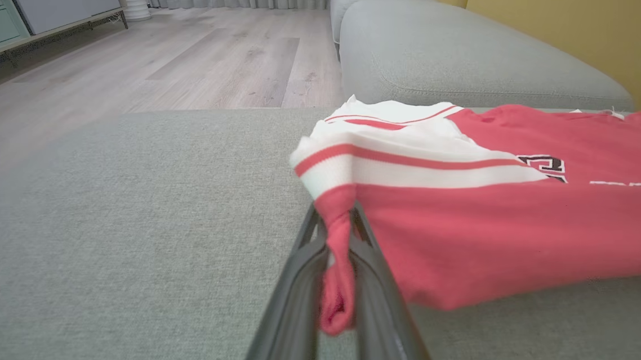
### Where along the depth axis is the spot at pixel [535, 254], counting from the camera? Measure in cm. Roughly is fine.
about 11 cm

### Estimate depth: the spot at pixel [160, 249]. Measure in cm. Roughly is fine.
about 17 cm

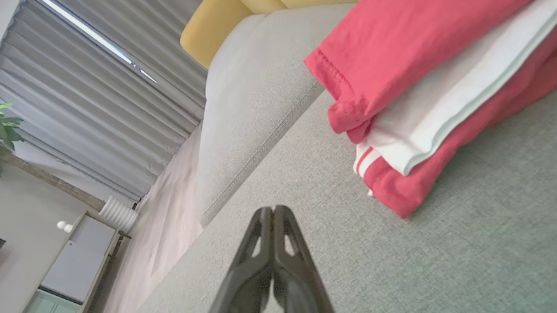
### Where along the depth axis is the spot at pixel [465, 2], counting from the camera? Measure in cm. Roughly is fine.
about 17 cm

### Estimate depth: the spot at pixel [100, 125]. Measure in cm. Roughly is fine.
about 360 cm

